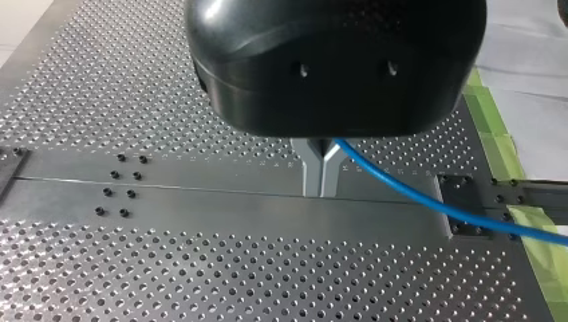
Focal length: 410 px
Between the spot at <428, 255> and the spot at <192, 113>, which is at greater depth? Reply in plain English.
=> The spot at <192, 113>, I'd say.
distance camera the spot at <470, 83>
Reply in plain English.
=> It's roughly 730 mm from the lens.
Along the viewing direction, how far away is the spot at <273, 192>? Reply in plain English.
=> 551 mm or so.
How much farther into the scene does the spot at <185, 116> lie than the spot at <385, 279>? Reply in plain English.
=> The spot at <185, 116> is farther by 154 mm.
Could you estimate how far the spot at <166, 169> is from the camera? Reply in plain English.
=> 565 mm.
